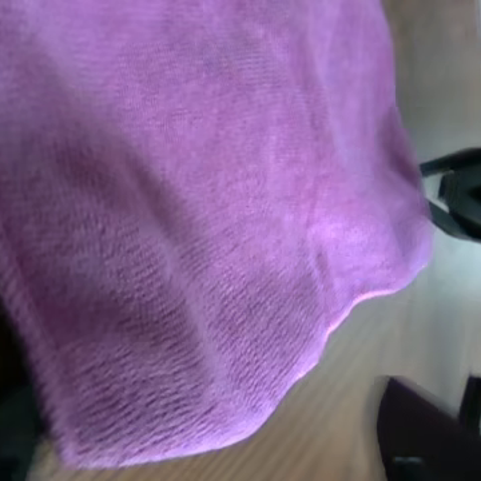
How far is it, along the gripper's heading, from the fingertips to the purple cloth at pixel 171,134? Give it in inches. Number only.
2.4
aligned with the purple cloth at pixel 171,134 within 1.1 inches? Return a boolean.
False
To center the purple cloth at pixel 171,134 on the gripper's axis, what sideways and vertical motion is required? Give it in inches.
0.4 left, then 1.7 up
